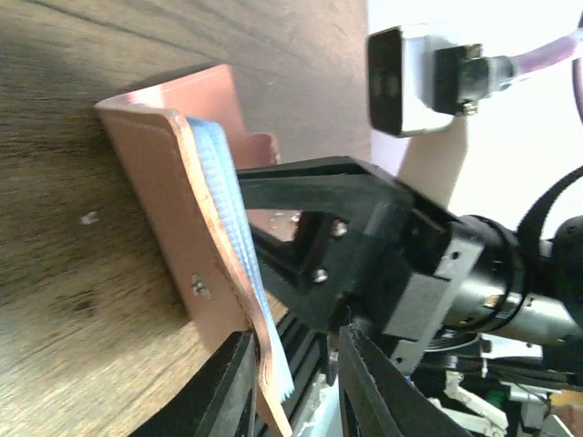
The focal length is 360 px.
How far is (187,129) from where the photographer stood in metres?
0.08

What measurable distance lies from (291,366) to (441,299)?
19.8cm

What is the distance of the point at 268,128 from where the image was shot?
0.801ft

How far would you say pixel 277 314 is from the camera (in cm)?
26.7

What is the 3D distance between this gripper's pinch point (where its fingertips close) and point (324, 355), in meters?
0.28

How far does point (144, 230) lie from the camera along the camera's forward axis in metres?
0.14

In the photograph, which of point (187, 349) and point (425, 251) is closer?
point (425, 251)

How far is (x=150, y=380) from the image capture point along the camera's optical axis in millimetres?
146

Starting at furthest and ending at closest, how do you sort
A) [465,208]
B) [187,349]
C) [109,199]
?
[465,208]
[187,349]
[109,199]

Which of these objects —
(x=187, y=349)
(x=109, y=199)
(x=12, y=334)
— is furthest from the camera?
(x=187, y=349)

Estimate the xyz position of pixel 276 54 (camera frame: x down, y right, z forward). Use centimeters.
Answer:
(-12.0, -1.3, 25.5)

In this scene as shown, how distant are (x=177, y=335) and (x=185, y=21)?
0.14m

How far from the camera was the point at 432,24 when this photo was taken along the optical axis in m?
0.12

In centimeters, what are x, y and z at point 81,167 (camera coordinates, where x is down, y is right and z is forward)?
(-1.7, -6.9, 11.5)

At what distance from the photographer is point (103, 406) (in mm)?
125

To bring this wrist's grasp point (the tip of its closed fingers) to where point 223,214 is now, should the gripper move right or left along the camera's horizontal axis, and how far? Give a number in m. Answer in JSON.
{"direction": "left", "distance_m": 0.019}

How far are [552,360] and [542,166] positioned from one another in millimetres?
514

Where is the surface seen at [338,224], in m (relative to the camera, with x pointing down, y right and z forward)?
(0.001, 0.017, 0.137)

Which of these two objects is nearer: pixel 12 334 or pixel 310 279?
pixel 12 334

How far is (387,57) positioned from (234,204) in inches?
3.55

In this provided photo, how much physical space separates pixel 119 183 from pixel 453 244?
0.389 ft

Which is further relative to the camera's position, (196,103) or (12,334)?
(196,103)

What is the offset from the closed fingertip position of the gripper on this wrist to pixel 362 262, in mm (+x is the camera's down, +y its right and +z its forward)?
(-19, 25, 42)

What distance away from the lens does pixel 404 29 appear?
12.7 centimetres

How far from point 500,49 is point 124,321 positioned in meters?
0.68

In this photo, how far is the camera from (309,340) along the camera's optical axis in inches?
12.94

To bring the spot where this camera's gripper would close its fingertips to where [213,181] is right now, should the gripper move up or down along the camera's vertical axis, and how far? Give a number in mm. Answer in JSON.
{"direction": "up", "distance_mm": 44}
